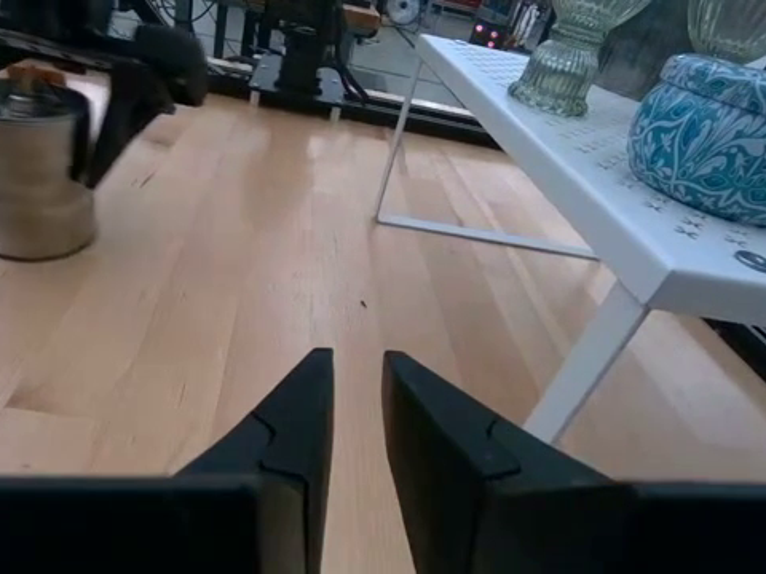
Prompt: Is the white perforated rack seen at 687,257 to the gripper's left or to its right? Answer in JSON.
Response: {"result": "right"}

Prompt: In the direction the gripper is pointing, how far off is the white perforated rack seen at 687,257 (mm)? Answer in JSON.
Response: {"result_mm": 28}

